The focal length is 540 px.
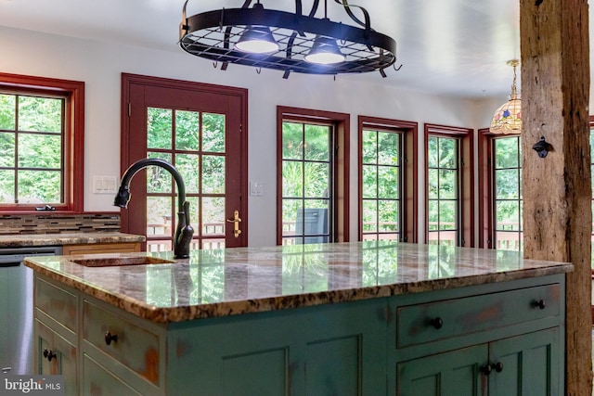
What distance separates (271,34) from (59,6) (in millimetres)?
1963

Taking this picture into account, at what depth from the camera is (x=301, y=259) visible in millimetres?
2078

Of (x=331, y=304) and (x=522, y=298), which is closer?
(x=331, y=304)

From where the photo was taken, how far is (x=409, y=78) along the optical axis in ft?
16.5

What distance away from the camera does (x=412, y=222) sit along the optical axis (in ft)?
18.4

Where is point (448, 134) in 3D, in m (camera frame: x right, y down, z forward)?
(1.70, -0.71, 6.07)

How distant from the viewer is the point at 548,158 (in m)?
2.30

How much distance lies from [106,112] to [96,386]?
2.76 m

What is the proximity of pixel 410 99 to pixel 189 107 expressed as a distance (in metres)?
2.43

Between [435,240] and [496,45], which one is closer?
[496,45]

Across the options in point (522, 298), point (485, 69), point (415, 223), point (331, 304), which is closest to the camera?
point (331, 304)

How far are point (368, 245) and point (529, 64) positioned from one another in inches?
44.4

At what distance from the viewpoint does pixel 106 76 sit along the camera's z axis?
3.87 metres

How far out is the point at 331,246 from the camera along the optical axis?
2688 mm

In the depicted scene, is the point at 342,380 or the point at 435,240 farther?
the point at 435,240

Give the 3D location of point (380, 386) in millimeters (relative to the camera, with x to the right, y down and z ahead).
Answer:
(233, 523, 1504)

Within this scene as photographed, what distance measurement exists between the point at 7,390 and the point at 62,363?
51 cm

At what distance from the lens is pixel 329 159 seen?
516 centimetres

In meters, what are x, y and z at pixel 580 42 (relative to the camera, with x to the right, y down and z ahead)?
(1.21, -0.67, 2.31)

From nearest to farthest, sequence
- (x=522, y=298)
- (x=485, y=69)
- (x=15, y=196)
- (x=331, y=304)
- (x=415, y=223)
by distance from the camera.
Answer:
1. (x=331, y=304)
2. (x=522, y=298)
3. (x=15, y=196)
4. (x=485, y=69)
5. (x=415, y=223)

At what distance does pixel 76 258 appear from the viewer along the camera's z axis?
209 cm

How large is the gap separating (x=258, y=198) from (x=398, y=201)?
1.80 m

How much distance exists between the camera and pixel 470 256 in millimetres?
2225
